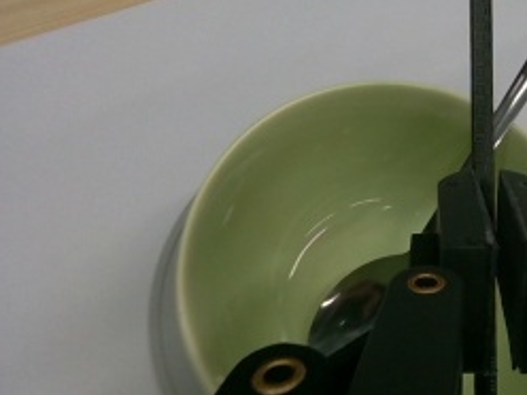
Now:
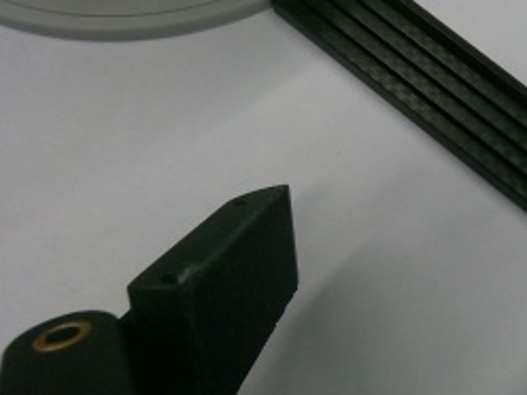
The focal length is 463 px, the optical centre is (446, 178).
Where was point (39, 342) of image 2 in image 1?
on the gripper
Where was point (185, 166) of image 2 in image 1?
out of view
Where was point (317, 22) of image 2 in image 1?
out of view
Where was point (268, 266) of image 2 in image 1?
on the gripper
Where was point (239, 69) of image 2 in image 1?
out of view
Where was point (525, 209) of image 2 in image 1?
out of view
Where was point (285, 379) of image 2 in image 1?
out of view
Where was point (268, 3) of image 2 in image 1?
out of view
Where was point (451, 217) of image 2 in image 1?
out of view
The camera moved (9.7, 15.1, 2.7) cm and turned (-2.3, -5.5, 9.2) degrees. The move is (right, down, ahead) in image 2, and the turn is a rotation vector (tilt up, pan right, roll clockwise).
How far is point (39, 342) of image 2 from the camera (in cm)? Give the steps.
Same point in image 1: it moves with the camera, so can't triangulate
Depth ≈ 5.5 cm
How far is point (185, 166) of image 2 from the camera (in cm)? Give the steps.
Same point in image 1: out of view, so can't triangulate
Depth ≈ 11.9 cm
